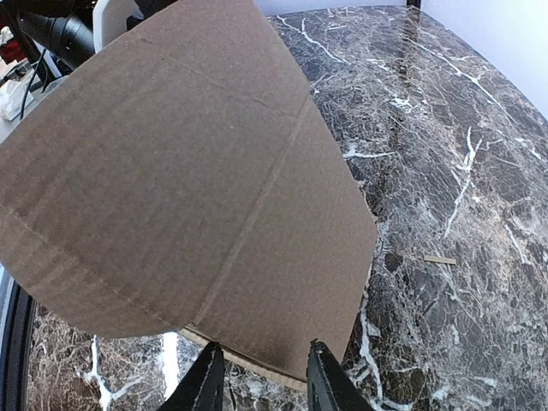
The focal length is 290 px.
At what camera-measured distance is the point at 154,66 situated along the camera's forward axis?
7.8 centimetres

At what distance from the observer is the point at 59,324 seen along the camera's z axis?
231 millimetres

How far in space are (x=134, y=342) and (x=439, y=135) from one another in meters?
0.379

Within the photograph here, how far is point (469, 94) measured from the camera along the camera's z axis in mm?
328

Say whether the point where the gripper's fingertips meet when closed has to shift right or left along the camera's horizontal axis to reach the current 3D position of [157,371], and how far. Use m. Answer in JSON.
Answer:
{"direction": "left", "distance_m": 0.087}

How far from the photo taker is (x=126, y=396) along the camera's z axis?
188mm

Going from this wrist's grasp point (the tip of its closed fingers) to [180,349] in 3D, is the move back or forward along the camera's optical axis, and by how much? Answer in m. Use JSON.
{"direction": "forward", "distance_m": 0.115}

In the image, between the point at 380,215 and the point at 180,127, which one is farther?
the point at 380,215

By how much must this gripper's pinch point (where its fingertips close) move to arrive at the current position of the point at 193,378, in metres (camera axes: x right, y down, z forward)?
(-0.020, -0.006, -0.025)

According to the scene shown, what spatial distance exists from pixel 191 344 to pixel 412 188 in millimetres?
242

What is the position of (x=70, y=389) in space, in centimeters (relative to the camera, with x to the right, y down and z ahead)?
(-18.0, 16.8, 19.2)

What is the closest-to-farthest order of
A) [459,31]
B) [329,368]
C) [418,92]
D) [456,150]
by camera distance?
[329,368], [456,150], [418,92], [459,31]

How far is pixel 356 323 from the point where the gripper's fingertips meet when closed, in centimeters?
13.2

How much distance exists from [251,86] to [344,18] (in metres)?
0.554

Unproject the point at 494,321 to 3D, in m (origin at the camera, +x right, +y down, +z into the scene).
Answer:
(0.185, 0.093, 0.175)

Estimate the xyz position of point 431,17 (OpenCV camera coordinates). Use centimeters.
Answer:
(37.8, -42.9, 49.9)

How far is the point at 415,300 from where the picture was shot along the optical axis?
20.1 cm

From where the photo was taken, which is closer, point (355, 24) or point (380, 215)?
point (380, 215)

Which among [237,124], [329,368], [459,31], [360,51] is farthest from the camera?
[459,31]

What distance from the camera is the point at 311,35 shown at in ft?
1.560

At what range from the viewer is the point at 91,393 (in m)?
0.190

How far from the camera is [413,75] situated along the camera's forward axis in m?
0.365

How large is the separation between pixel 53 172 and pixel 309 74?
1.320 ft

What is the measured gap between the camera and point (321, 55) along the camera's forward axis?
42.5cm

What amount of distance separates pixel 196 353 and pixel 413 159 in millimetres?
275

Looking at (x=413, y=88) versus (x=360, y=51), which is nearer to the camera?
(x=413, y=88)

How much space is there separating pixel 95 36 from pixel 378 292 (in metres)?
0.251
